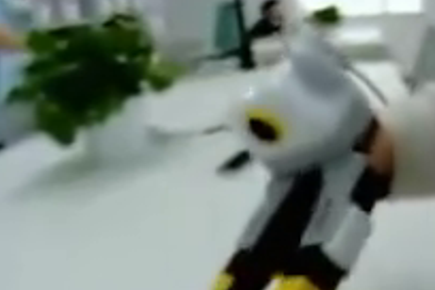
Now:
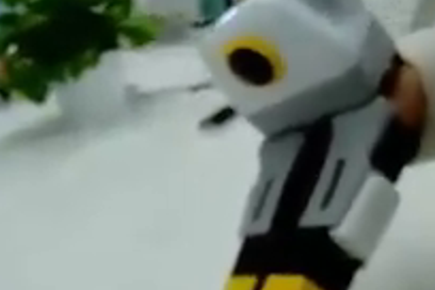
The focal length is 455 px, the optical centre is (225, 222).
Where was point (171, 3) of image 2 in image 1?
[187, 31]
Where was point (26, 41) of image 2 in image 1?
[53, 88]
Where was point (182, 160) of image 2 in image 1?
[199, 200]
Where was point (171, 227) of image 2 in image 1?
[194, 269]
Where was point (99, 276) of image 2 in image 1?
out of view
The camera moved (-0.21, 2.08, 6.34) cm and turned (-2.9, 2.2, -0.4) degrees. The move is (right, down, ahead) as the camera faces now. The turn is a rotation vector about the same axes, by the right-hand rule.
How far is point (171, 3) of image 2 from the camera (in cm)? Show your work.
Same point in image 1: (187, 31)
Lens distortion: too large to triangulate
Estimated depth: about 480.9 cm
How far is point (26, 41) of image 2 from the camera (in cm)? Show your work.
Same point in image 1: (53, 88)
Lens distortion: too large to triangulate
Estimated depth: about 69.7 cm
